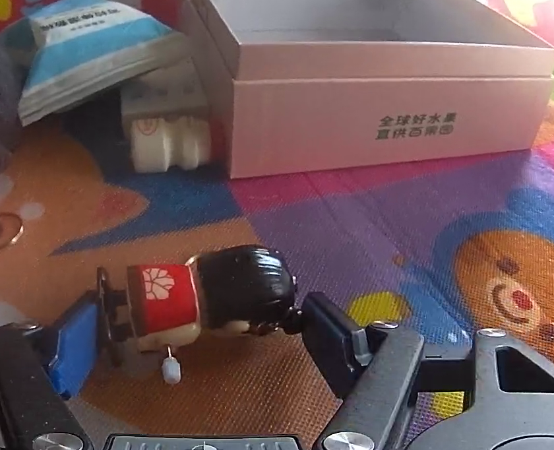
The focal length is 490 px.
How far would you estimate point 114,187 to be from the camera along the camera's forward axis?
8.78 inches

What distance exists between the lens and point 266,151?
8.89 inches

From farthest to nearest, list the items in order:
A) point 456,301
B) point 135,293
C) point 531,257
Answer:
point 531,257 > point 456,301 > point 135,293

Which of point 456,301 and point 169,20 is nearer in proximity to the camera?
point 456,301

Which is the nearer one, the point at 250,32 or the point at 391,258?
the point at 391,258

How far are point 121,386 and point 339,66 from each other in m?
0.156

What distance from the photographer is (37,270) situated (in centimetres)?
17.9

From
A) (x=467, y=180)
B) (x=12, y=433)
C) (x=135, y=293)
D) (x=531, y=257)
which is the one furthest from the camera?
(x=467, y=180)

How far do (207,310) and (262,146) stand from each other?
0.335 feet

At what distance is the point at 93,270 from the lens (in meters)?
0.183

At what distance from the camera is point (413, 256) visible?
0.206 meters

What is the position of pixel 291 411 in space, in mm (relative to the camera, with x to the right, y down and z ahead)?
(6, 59, 148)

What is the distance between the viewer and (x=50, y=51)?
21.6 cm

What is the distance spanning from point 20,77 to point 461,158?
0.793 ft

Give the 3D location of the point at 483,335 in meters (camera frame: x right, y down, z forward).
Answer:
(0.045, 0.024, 0.098)

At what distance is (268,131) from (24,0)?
0.246m

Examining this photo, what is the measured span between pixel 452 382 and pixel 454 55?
0.578 feet

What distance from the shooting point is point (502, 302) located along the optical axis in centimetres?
19.0

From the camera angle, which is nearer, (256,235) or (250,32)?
(256,235)

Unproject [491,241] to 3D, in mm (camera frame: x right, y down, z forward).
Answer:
(102, 9, 217)

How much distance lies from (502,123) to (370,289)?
142 millimetres

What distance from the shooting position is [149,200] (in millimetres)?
219

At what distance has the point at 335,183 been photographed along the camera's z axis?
0.239 metres
